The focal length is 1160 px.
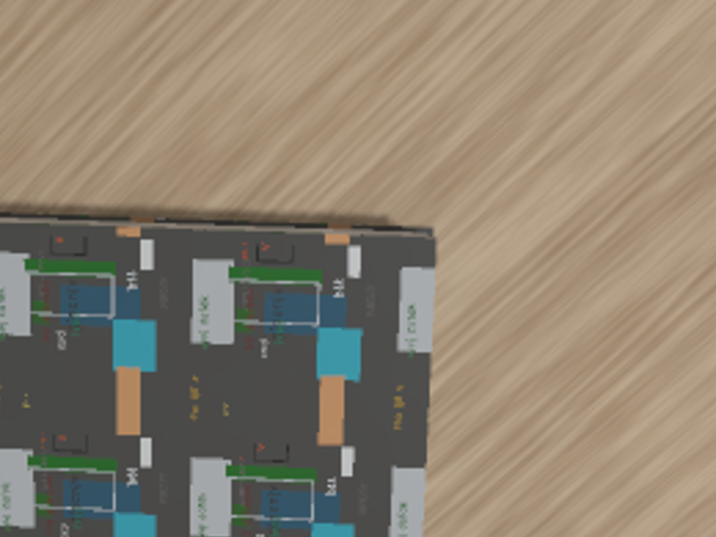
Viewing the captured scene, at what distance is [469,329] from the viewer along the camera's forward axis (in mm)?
364

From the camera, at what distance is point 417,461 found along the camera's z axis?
1.148ft

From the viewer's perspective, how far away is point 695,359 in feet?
1.20

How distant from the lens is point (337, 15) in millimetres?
347

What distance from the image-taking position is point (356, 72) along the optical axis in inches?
13.77

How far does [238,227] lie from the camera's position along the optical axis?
0.35m

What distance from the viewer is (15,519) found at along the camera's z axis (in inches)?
14.00

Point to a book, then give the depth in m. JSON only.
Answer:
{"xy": [81, 444], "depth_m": 0.351}
